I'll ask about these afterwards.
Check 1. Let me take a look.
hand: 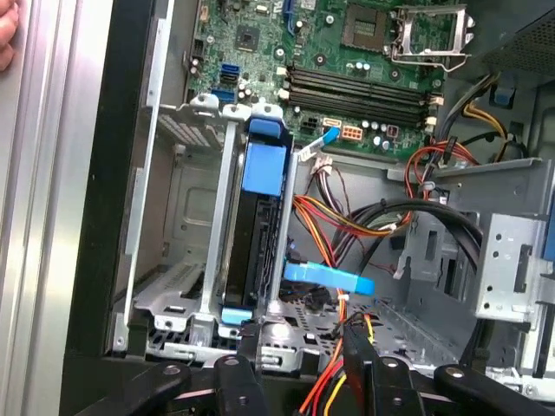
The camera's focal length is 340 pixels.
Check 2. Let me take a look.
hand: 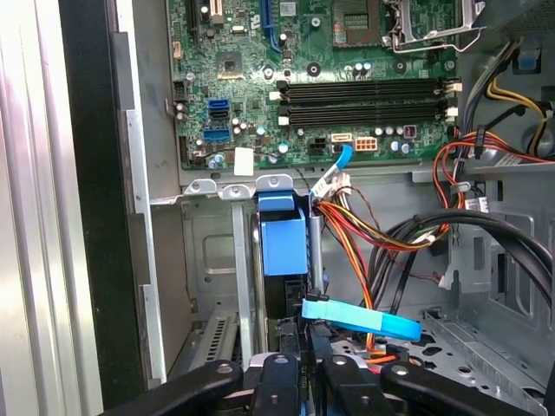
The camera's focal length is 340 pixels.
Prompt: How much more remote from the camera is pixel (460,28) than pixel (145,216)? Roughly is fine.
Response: 126 mm

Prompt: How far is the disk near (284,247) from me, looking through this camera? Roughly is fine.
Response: 166 mm

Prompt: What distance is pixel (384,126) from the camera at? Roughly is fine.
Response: 305 mm

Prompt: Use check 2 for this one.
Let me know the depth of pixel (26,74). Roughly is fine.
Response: 307 mm

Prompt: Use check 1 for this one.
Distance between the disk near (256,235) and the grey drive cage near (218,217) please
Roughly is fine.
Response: 23 mm

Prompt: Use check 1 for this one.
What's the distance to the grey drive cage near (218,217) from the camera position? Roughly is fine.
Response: 192 mm

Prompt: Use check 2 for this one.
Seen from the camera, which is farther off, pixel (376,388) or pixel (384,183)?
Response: Pixel (384,183)

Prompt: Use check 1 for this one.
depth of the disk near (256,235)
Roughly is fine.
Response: 195 mm

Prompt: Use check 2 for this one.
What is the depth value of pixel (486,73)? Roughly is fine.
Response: 296 mm

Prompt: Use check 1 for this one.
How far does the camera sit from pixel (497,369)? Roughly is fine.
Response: 203 mm

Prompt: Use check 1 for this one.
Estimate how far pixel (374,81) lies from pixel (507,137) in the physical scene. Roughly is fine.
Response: 129 mm

